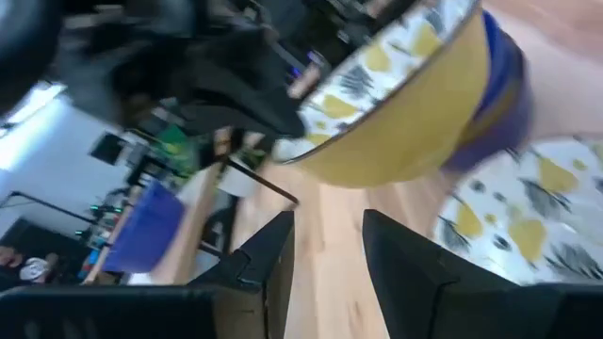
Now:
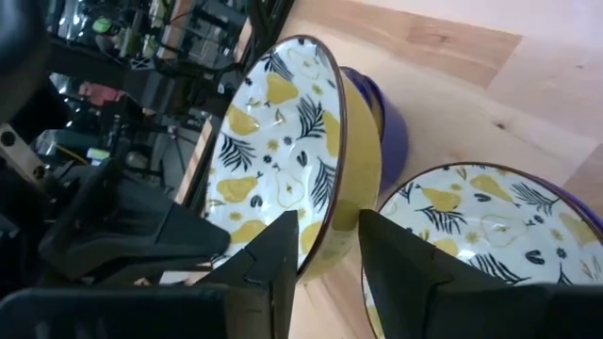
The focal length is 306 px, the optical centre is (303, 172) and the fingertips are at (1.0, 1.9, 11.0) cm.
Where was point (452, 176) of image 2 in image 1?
[582, 151]
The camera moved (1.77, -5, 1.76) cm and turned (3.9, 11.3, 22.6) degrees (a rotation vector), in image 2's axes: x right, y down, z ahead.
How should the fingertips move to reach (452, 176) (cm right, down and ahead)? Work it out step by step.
Match in image 1: (582, 151)
Lens distortion: small
Corrected for the turn = (582, 151) rotated by (-3.9, -11.3, -22.6) degrees = (466, 93)
Shift in y = 93 - 176 = -83 px
Pixels from centre = 93 - 172 = -79 px
Depth = (focal length * move down - pixels from centre * move ahead) / shift = (306 * (-5) - (-79) * 1.76) / (-83) = (-1530 - (-139.04)) / (-83) = -1390.96 / (-83) = 16.8 cm
Right of the camera = (x - centre x) * depth / focal length = (452 - 303) * 16.8 / 306 = 8.2 cm
Down from the camera = (y - centre y) * depth / focal length = (176 - 172) * 16.8 / 306 = 0.2 cm
Offset = (right, down, depth) - fingertips = (8.2, 0.2, 16.8) - (1.0, 1.9, 11.0) = (7.2, -1.7, 5.8) cm
Between the fingers? no
